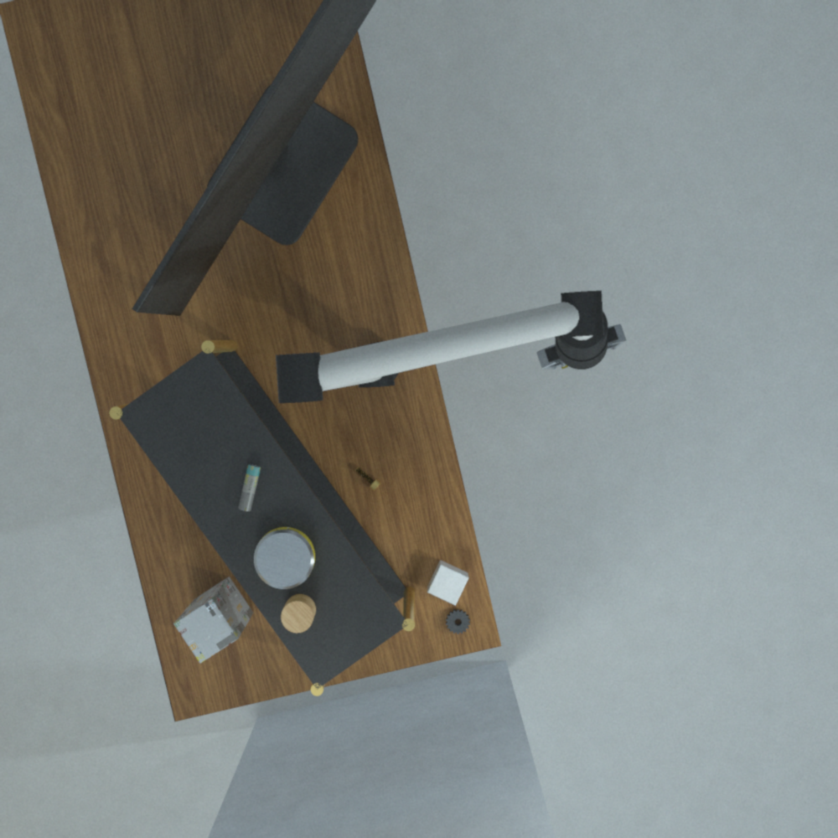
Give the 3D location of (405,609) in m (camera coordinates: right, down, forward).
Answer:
(-0.021, 0.285, 2.187)

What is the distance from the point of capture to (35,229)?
126.01 inches

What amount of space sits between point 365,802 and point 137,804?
98.6 centimetres

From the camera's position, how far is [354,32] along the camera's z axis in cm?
219.4

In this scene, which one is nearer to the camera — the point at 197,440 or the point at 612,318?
the point at 197,440

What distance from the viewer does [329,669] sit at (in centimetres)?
211.2

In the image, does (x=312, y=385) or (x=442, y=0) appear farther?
(x=442, y=0)

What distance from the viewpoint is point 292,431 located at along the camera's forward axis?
2355 mm

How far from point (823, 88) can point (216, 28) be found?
1.48 m

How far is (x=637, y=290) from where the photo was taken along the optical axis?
321.2 centimetres

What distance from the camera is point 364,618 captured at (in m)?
2.11

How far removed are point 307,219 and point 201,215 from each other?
17.12 inches

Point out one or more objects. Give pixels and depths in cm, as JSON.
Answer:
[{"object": "box", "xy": [214, 619], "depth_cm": 217.7}, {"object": "monitor", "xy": [271, 155], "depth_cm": 215.0}]

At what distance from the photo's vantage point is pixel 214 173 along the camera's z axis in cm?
233.2

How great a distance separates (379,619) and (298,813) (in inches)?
22.44

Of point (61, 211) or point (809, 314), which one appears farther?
point (809, 314)

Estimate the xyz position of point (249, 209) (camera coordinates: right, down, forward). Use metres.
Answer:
(-0.270, -0.333, 2.334)

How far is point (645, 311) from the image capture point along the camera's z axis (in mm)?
3214
